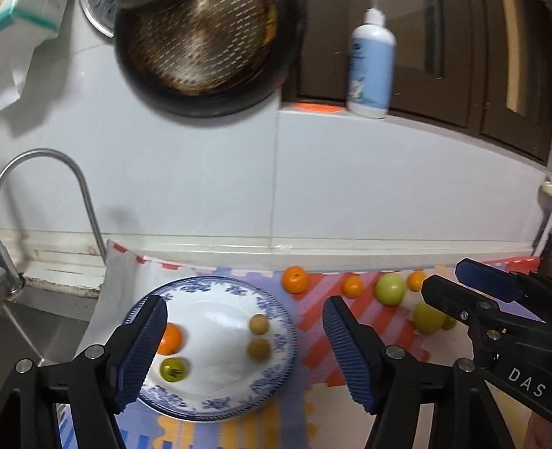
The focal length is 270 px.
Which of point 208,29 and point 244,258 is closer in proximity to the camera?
point 208,29

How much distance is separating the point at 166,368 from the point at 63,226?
0.334m

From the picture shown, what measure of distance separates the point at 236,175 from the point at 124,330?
11.51 inches

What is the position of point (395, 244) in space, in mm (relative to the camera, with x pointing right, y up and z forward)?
(208, -33, 429)

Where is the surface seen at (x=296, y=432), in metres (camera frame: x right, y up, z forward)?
(0.028, -0.207, 0.209)

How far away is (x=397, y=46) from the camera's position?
338mm

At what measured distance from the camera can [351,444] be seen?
7.65 inches

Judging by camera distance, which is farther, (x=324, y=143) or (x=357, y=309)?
(x=357, y=309)

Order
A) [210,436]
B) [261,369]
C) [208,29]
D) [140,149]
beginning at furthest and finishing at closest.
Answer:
[140,149]
[261,369]
[208,29]
[210,436]

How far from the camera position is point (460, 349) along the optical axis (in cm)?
29.2

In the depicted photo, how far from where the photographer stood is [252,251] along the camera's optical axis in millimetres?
403

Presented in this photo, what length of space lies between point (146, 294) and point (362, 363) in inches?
13.33

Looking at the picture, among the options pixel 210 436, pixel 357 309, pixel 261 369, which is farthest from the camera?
pixel 357 309

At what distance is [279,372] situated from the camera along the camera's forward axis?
0.858 ft

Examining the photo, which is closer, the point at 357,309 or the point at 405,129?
the point at 405,129

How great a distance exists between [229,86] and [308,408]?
35.5 cm

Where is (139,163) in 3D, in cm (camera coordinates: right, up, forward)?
(-18.8, 8.6, 33.1)

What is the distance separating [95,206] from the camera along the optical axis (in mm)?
356

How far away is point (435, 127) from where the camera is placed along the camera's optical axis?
374mm

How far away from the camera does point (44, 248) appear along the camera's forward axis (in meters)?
0.373

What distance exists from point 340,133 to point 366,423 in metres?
0.349

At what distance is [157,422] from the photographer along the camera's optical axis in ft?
0.643

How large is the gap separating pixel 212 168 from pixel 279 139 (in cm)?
9.7
